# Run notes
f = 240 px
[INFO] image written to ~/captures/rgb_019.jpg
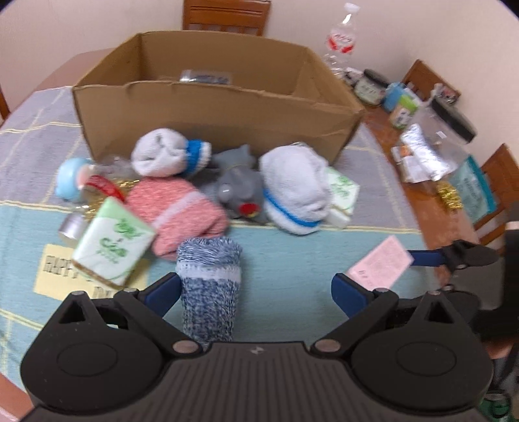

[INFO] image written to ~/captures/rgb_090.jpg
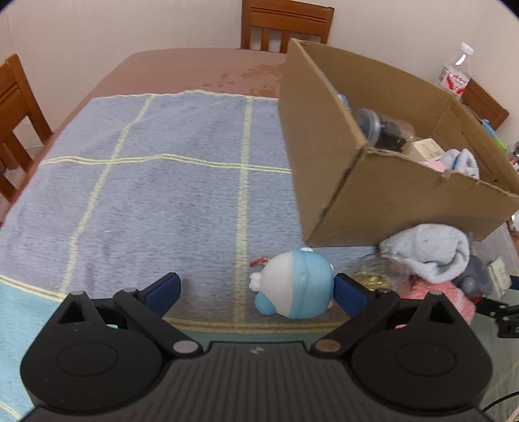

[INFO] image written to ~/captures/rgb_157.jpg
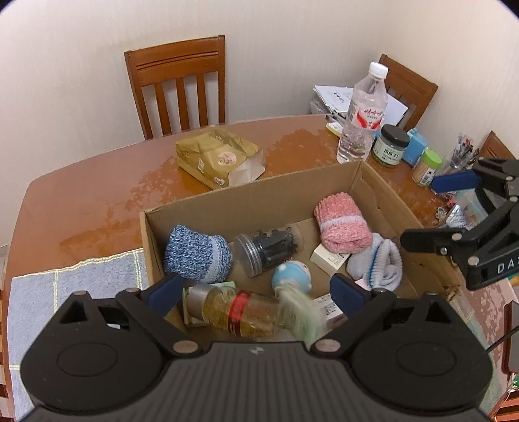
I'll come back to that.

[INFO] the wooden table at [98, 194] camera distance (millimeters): 369
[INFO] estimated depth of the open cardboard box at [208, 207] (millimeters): 255
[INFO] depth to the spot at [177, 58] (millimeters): 714
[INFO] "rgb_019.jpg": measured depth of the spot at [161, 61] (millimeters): 318
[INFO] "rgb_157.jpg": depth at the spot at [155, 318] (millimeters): 73
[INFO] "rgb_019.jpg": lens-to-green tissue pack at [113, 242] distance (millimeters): 152
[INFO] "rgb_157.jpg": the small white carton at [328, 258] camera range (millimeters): 299
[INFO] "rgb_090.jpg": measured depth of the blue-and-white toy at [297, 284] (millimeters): 129
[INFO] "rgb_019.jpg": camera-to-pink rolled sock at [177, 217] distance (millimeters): 184
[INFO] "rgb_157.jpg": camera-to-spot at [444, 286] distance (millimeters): 212
